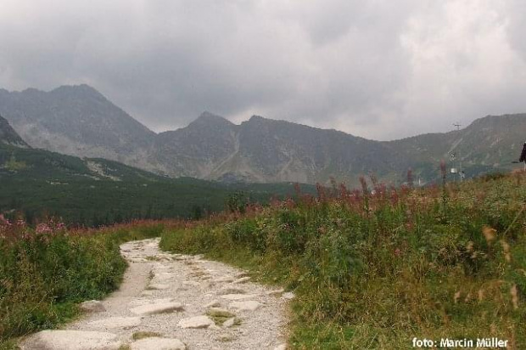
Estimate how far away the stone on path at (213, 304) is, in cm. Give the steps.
Edge pixels: (203, 305), (220, 302)
True size ≈ 29.3 cm
Size in pixels = √((220 - 203)² + (305 - 302)²) = 17 px
Focal length ≈ 410 px
Depth = focal length × true size / size in pixels = 410 × 29.3 / 17 = 706.6 cm
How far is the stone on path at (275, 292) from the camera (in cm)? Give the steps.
Edge pixels: (266, 293), (283, 291)
True size ≈ 33.6 cm
Size in pixels = √((283 - 266)² + (293 - 291)²) = 17 px
Depth = focal length × true size / size in pixels = 410 × 33.6 / 17 = 810.4 cm
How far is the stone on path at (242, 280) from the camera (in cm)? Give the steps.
Edge pixels: (232, 282), (250, 278)
True size ≈ 40.4 cm
Size in pixels = √((250 - 232)² + (282 - 278)²) = 18 px
Depth = focal length × true size / size in pixels = 410 × 40.4 / 18 = 920.2 cm
